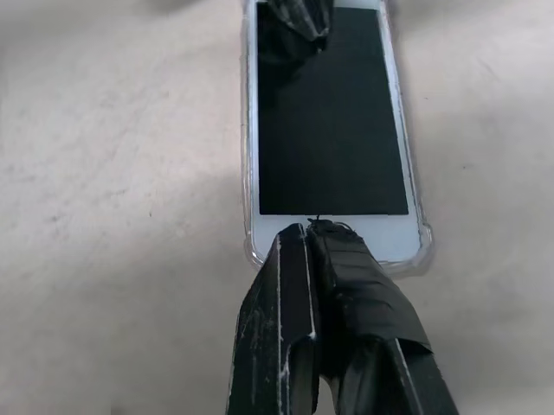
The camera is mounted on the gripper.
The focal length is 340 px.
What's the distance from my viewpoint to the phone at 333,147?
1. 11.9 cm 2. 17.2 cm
1.
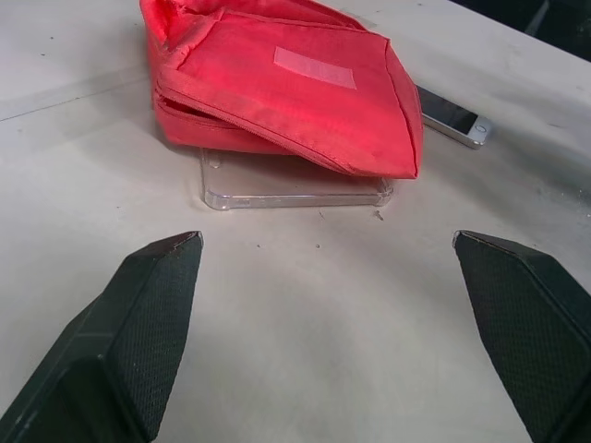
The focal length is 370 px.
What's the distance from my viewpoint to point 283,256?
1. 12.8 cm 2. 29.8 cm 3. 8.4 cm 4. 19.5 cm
4.
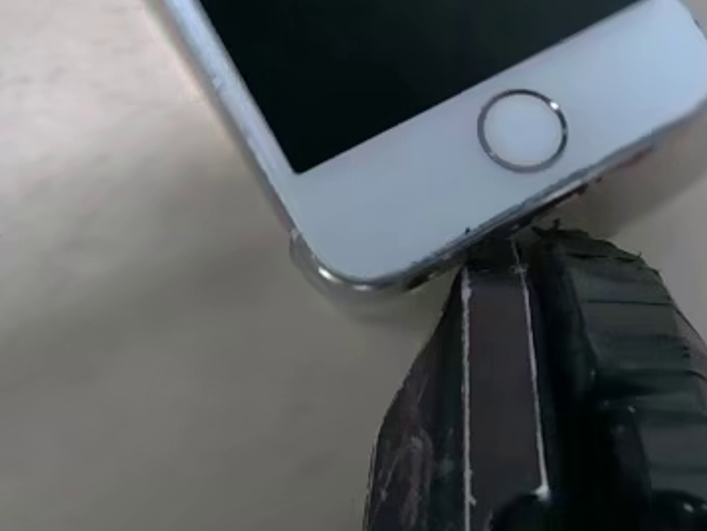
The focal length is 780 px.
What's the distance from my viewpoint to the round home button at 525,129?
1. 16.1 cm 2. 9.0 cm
2.
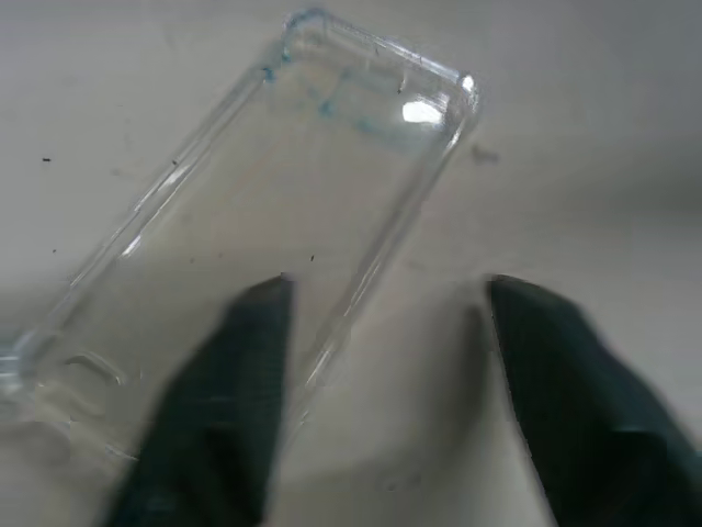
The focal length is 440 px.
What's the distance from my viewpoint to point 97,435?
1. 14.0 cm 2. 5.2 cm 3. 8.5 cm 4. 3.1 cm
3.
